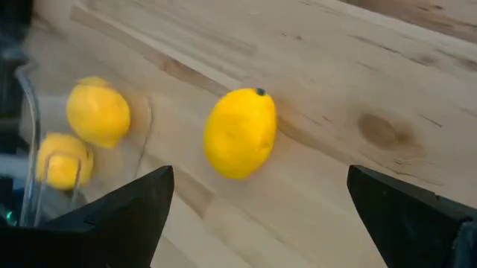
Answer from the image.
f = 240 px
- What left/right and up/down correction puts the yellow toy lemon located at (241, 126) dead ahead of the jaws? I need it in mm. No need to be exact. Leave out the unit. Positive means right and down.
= -12, -6
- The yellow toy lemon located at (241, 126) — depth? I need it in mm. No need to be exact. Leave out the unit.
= 158
